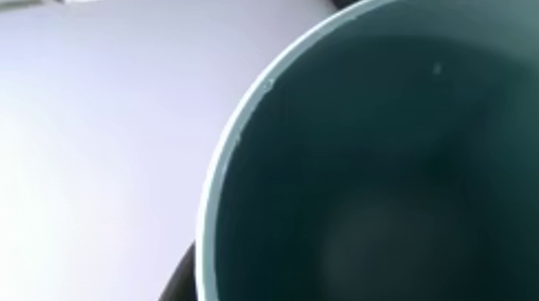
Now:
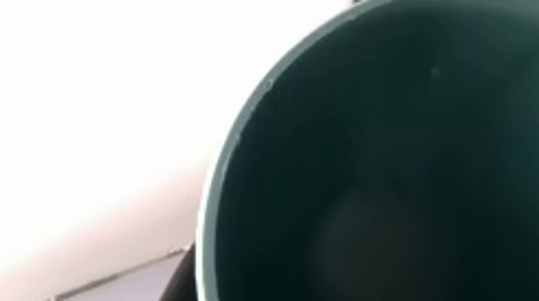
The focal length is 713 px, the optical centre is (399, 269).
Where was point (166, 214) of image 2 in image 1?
out of view
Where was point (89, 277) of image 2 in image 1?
out of view
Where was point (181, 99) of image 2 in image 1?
out of view
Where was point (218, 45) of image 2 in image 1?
out of view
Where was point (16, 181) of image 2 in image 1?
out of view
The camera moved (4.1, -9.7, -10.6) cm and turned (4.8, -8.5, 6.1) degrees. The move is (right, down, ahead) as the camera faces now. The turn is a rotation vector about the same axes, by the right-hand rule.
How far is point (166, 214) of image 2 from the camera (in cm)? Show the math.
In image 1: out of view, so can't triangulate
Depth ≈ 51.3 cm
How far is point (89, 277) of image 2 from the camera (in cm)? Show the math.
In image 1: out of view, so can't triangulate
Depth ≈ 52.5 cm
